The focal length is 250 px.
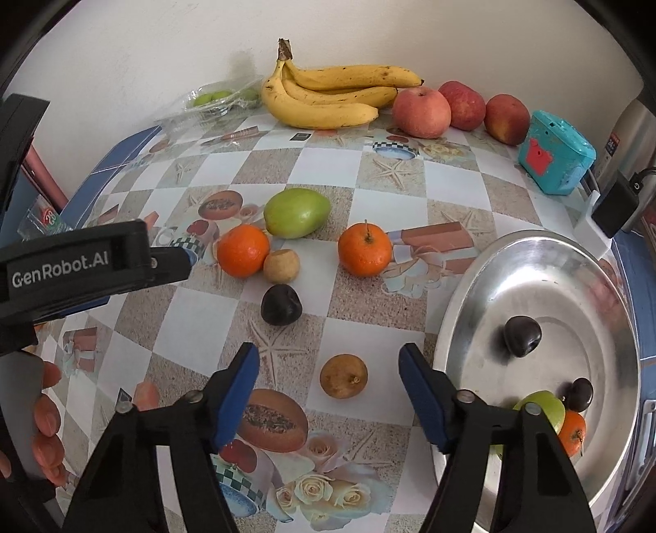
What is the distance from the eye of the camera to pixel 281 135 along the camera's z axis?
280 millimetres

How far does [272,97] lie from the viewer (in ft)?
0.877

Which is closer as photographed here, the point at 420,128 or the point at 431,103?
the point at 431,103

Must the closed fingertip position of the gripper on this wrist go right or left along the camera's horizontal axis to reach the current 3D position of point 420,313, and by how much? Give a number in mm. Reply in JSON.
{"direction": "right", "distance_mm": 62}

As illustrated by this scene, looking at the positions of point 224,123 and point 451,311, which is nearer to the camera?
point 451,311

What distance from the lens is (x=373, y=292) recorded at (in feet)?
0.562

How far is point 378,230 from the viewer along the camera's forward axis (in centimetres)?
16.3

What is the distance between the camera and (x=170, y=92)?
357 mm

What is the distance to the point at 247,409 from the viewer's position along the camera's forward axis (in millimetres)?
142

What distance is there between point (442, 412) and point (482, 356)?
10.1cm

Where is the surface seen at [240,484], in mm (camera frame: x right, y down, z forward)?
(-55, 129, 115)

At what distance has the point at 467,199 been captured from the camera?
0.202 metres

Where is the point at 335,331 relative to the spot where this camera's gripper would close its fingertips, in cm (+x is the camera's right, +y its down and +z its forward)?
(0.5, -0.4, 3.3)

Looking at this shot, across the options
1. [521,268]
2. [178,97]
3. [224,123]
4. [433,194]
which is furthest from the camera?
[178,97]

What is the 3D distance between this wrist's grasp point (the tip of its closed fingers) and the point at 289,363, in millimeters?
39

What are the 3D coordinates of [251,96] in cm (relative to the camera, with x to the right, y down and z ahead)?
(-12.0, -29.7, 31.0)

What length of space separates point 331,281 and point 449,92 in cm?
30.5

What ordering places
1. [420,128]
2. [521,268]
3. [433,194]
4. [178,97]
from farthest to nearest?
[178,97], [420,128], [433,194], [521,268]

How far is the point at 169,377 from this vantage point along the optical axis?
154mm

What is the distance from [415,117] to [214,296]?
0.275 metres

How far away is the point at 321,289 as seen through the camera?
176 millimetres

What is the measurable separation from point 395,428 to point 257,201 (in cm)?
21.9

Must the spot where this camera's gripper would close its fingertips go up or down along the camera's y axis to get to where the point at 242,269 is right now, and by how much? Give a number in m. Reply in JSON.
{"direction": "up", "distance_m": 0.045}

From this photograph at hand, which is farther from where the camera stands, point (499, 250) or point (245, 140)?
point (245, 140)

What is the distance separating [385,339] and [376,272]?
4.4cm

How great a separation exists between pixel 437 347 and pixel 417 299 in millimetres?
52

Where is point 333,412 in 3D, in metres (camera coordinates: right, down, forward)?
(0.004, 0.079, 0.137)
